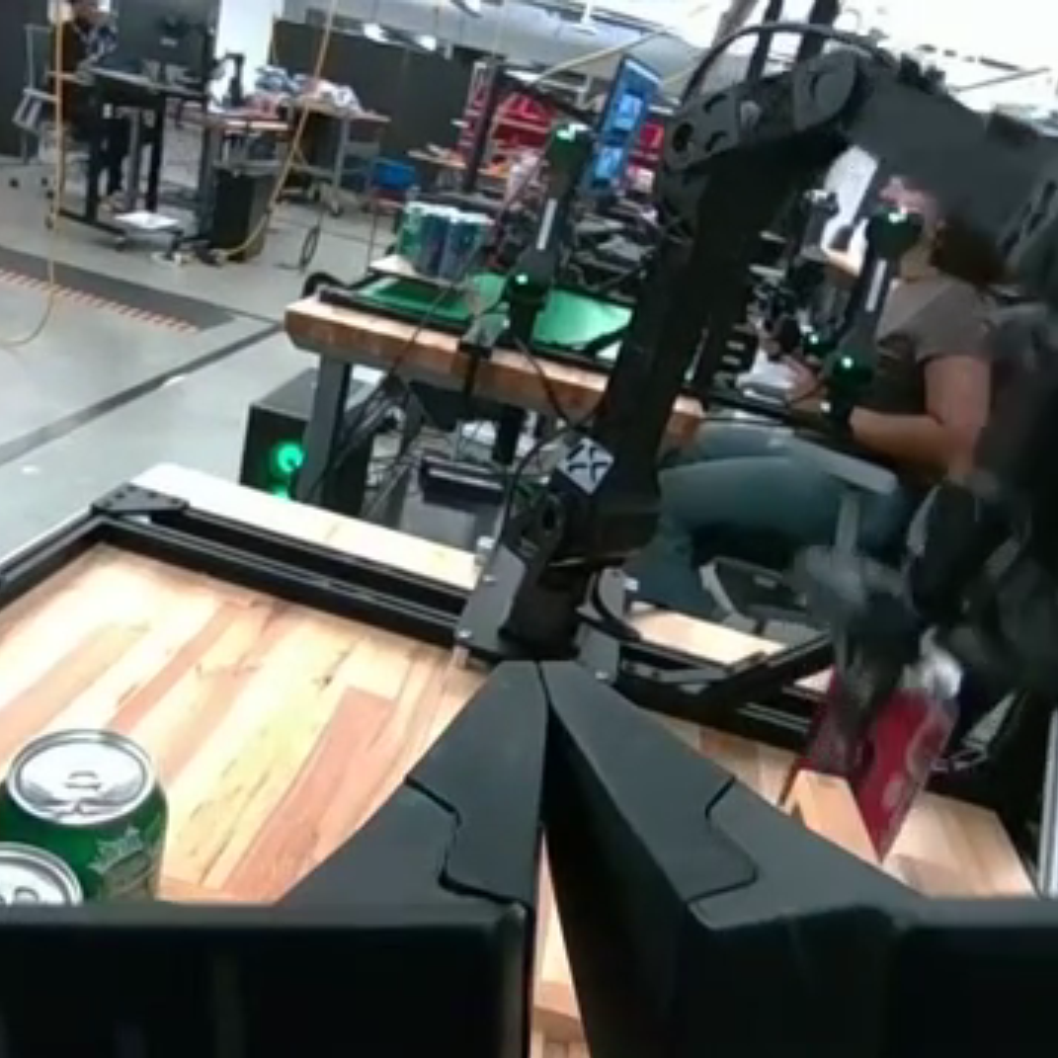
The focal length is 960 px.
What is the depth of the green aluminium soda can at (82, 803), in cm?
35.1
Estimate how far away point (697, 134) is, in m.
0.58
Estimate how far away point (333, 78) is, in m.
4.90
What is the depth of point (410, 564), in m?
0.84
